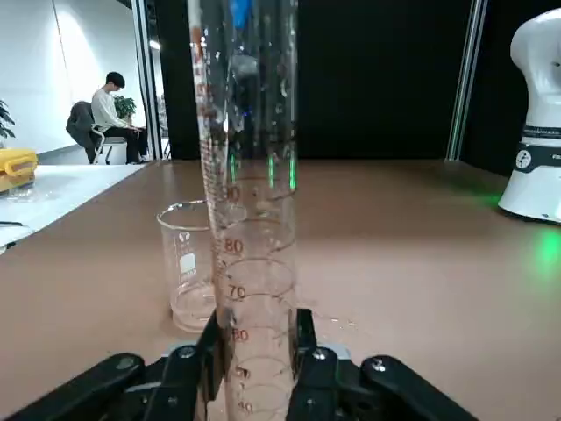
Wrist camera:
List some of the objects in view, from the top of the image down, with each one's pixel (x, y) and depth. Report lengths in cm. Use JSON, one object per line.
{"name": "yellow plastic case", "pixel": [17, 166], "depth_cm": 85.5}
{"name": "clear glass beaker", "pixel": [187, 239], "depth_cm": 34.1}

